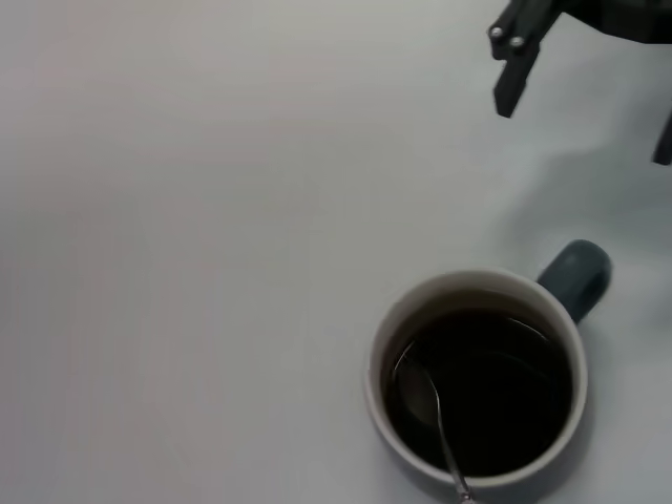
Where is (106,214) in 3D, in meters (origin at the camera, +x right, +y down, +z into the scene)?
(-0.145, -0.026, 0.418)

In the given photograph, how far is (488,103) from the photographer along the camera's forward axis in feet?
1.219

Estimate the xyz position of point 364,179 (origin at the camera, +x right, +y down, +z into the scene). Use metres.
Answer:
(0.021, -0.044, 0.374)

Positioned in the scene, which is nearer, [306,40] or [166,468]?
[166,468]

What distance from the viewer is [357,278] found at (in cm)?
35.2

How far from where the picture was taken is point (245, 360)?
35.3cm

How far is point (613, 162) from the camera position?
33.5 cm

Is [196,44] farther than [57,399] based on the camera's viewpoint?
Yes

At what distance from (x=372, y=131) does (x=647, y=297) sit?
6.91 inches

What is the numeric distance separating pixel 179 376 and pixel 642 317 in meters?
0.241

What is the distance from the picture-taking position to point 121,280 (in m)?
0.396

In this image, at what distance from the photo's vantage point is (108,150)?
0.439 m

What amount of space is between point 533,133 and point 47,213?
0.314 meters

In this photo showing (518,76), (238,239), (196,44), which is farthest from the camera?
(196,44)

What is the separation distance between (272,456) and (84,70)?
318 millimetres

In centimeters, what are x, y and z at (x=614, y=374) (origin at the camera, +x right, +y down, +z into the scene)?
(13.1, 5.5, 29.7)

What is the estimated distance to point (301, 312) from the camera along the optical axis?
1.164 feet

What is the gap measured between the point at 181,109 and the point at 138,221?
0.084 m

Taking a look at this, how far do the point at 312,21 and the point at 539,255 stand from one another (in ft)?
0.729

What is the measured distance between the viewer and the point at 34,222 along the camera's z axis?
17.05 inches

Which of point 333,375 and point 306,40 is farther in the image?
point 306,40

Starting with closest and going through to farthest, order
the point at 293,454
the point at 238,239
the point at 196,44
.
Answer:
the point at 293,454
the point at 238,239
the point at 196,44

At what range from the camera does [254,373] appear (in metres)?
0.349
